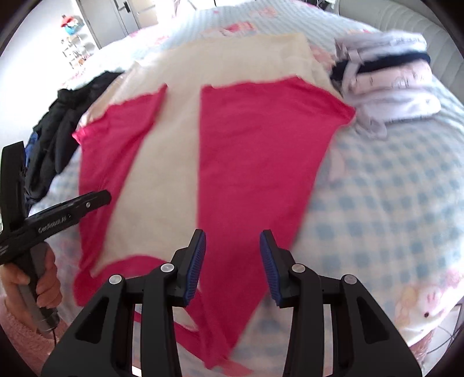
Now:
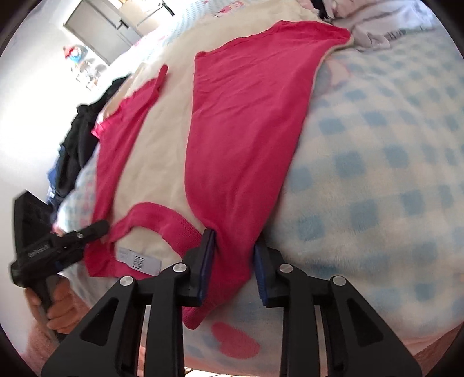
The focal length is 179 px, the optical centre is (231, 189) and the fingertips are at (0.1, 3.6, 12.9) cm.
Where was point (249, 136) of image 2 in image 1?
[258, 227]
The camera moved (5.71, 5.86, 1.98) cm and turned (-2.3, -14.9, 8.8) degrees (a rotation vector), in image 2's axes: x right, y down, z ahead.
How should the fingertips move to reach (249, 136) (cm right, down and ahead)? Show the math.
In image 1: (258, 227)
Lens distortion: small
Without the rotation = (258, 227) rotated by (2.3, 14.9, -8.8) degrees = (314, 214)
Shift in y = 214 - 136 = 78 px
Pixels from centre = 214 - 189 = 25 px
Depth = (focal length * move down - pixels from centre * move ahead) / shift = (179 * 5.86 - 25 * 1.98) / 78 = (1048.94 - 49.5) / 78 = 999.44 / 78 = 12.8 cm
Right of the camera: about 1.3 cm
Down from the camera: about -4.0 cm
From the fingertips = (right, down, depth) - fingertips = (1.3, -4.0, 12.8) - (0.1, 3.6, 12.9) = (1.2, -7.6, -0.1) cm
Between the fingers? no
